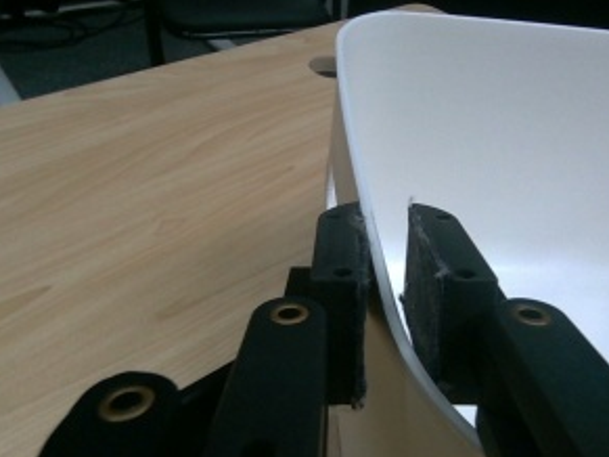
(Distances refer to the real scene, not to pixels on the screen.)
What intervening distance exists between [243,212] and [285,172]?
0.171 feet

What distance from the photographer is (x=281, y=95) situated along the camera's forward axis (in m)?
0.421

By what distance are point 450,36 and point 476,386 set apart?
16.6cm

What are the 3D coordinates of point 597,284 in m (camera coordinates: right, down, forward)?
(0.174, 0.033, 0.256)

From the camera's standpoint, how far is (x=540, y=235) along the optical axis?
25.9 centimetres

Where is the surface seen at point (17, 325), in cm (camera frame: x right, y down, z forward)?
(-14.5, 4.9, 24.2)

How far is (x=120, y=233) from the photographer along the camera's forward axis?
29.0 centimetres

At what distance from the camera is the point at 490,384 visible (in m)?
0.068

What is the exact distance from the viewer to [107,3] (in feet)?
6.275

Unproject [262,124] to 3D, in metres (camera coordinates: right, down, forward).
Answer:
(-0.034, -0.087, 0.384)

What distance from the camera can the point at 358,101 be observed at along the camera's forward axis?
20.9cm

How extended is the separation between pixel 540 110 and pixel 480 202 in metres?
0.058

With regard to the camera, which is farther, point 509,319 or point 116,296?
point 116,296

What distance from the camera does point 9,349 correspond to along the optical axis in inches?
9.17

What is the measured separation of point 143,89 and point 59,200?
0.486ft

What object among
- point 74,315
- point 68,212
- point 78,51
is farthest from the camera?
point 78,51

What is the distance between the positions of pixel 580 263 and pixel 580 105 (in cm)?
9.9

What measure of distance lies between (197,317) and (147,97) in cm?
23.5

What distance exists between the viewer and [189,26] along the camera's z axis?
0.935 m

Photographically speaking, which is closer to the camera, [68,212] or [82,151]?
[68,212]

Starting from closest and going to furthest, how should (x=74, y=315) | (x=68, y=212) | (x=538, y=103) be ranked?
1. (x=538, y=103)
2. (x=74, y=315)
3. (x=68, y=212)

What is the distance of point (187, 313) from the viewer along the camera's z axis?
25.1 cm

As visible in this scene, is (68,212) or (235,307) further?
(68,212)
